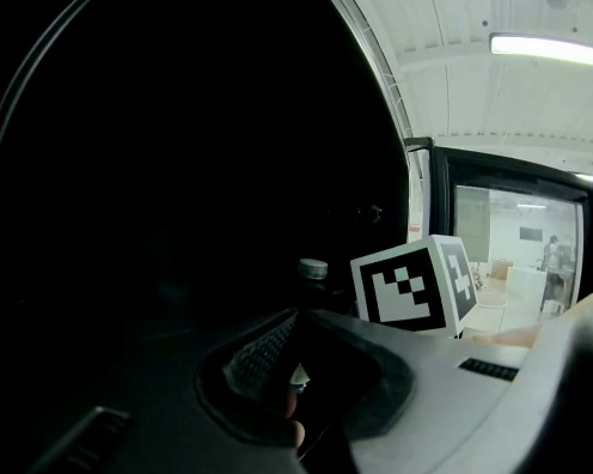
So which is further, point <267, 358> or point <399, 91>?
Answer:
point <399, 91>
What's the camera depth reading for the small grey bottle cap located at <315, 268>, in cm?
Answer:
24.2
i need the depth for point <409, 110>
Report lengths in cm.
Answer:
195.1
From where the camera stands, is point <416, 127> or point <436, 180> closer?
Answer:
point <436, 180>
From the camera's point of view, is point <428, 159> or point <436, 137> farther away?
Answer:
point <436, 137>
